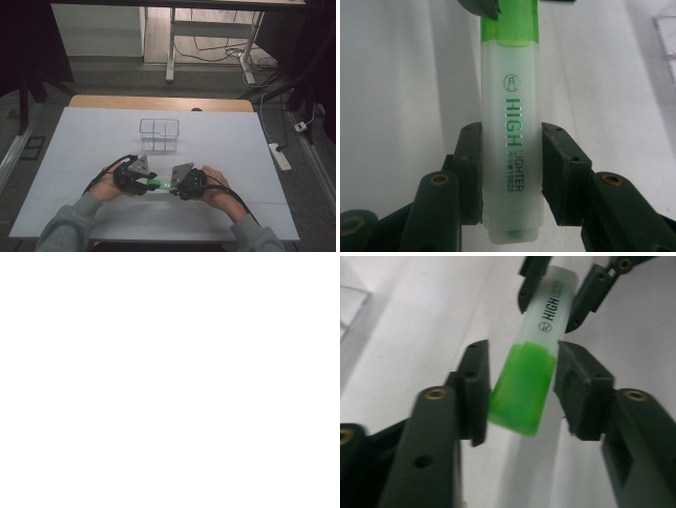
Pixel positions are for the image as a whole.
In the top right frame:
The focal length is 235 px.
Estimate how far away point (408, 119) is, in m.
0.136
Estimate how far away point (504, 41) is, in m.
0.080
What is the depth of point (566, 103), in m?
0.164
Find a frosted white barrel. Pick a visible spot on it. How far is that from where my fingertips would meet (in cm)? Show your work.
Where the fingertips would meet: pixel (508, 142), depth ≈ 11.2 cm
Frosted white barrel: pixel (510, 140), depth ≈ 7.9 cm
Forward = object depth - fingertip depth = 7.9 - 11.2 = -3.3 cm
Right of the fingertips ≈ -0.2 cm
Down from the fingertips ≈ -0.3 cm
Straight-line distance = √(forward² + right² + down²) = √((-3.3)² + (-0.2)² + (-0.3)²) = 3.3 cm
